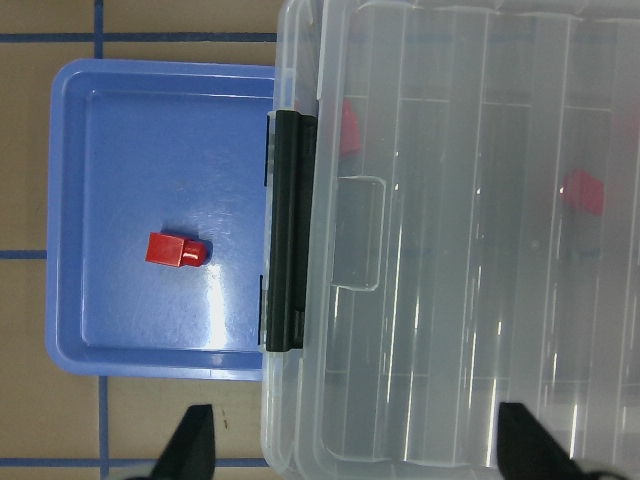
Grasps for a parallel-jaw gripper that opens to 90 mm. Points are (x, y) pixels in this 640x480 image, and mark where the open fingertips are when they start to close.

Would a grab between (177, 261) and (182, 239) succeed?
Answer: No

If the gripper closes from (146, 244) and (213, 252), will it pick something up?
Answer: Yes

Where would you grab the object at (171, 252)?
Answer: [[175, 274], [184, 226]]

